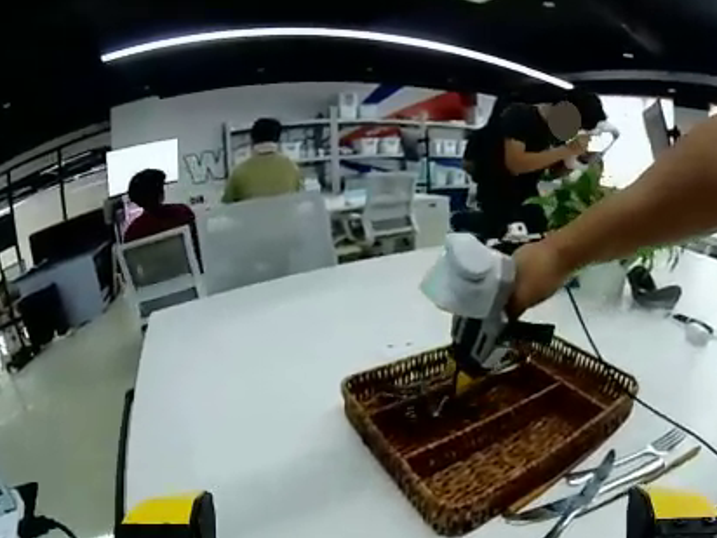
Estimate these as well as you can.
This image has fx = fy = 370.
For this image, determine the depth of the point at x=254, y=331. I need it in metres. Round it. 0.77
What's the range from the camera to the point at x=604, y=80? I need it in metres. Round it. 4.14
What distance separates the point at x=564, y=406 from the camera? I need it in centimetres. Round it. 40
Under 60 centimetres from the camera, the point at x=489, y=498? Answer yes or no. yes
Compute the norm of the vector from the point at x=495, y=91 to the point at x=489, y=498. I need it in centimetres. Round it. 632
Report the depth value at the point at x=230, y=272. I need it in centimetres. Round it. 113
